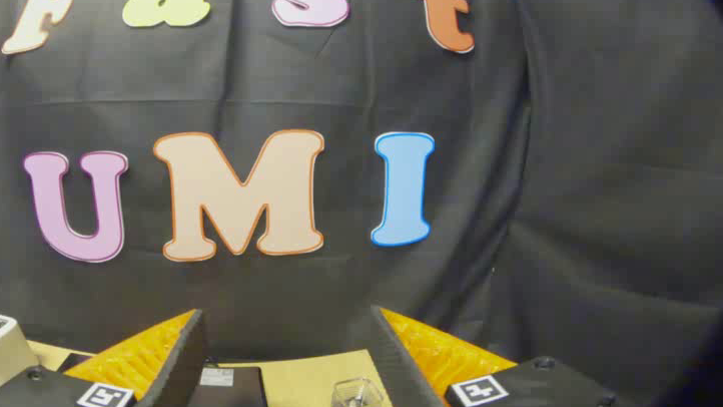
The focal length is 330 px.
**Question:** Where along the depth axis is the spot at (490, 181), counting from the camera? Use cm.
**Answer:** 89.3

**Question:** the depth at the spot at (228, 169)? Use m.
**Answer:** 0.619

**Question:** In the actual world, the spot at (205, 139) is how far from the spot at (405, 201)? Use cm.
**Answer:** 48.4

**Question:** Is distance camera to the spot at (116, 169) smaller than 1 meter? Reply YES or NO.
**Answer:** YES

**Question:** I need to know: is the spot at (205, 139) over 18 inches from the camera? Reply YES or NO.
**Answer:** YES

